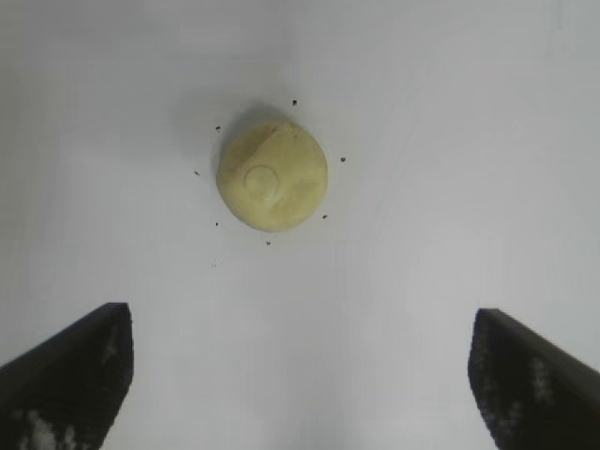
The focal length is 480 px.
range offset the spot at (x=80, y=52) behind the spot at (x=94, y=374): 182 millimeters
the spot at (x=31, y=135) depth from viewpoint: 288 millimeters
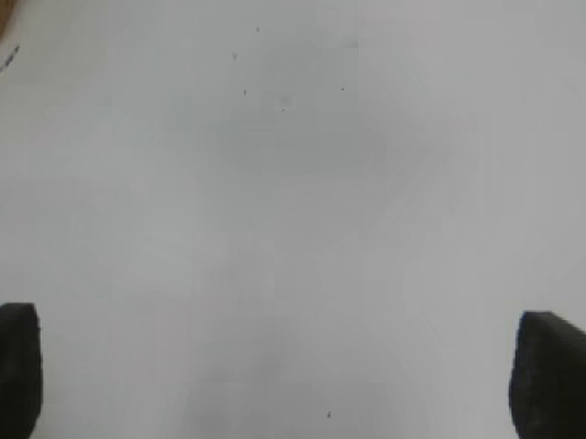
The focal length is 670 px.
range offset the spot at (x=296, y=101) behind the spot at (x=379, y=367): 95 millimeters
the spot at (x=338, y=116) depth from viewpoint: 440 millimeters
